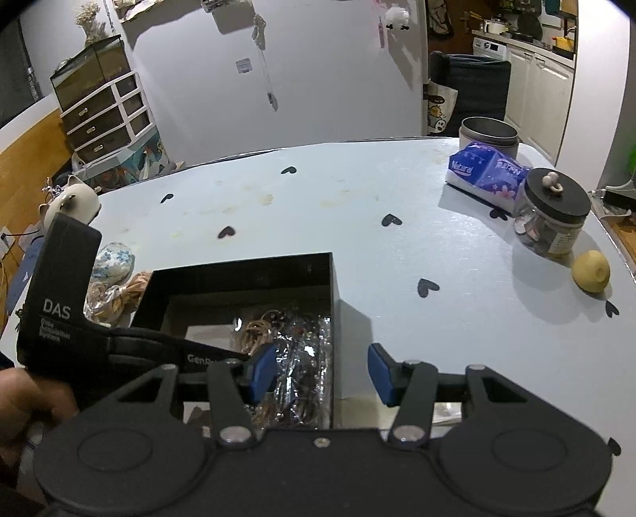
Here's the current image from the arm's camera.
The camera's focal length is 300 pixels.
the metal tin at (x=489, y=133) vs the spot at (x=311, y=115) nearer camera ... the metal tin at (x=489, y=133)
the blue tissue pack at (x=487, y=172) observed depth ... 35.0 centimeters
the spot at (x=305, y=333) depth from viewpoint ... 27.5 centimeters
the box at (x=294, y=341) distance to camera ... 26.9 centimeters
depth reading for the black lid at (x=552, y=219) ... 26.3 centimeters
